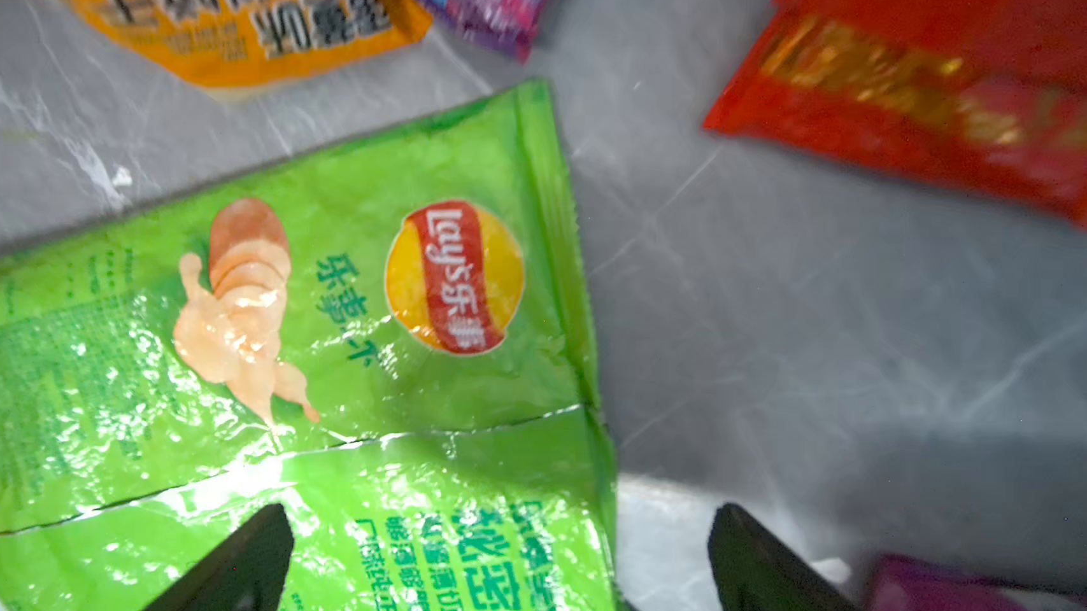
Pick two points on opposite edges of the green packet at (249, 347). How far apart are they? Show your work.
True size ~ 7.4 cm
Endpoints: (215, 188), (273, 454)
Apparent size = sqrt((273 - 215)**2 + (454 - 188)**2) = 272 px
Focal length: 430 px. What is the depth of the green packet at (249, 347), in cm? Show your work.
Distance = focal length * true size / apparent size = 430 * 7.4 / 272 = 11.7 cm
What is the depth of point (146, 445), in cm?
12.7
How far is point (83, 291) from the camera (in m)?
0.123
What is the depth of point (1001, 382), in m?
0.112
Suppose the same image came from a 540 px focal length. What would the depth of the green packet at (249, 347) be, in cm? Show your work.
Distance = focal length * true size / apparent size = 540 * 7.4 / 272 = 14.7 cm
